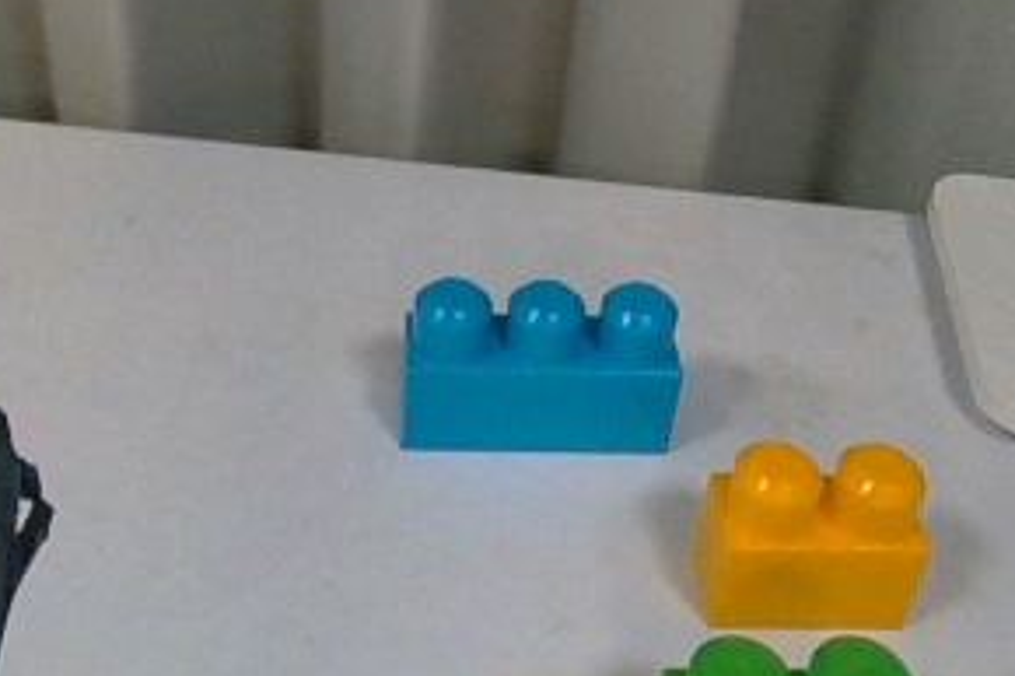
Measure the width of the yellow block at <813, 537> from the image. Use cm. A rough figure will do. 7
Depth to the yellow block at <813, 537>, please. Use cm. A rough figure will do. 42
